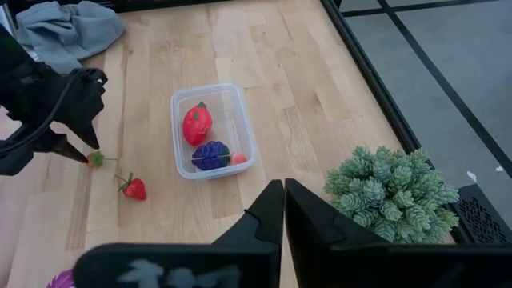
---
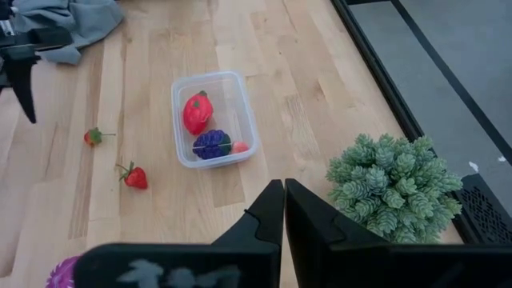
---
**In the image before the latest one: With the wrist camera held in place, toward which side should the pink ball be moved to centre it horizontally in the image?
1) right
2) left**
1

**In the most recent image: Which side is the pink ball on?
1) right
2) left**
2

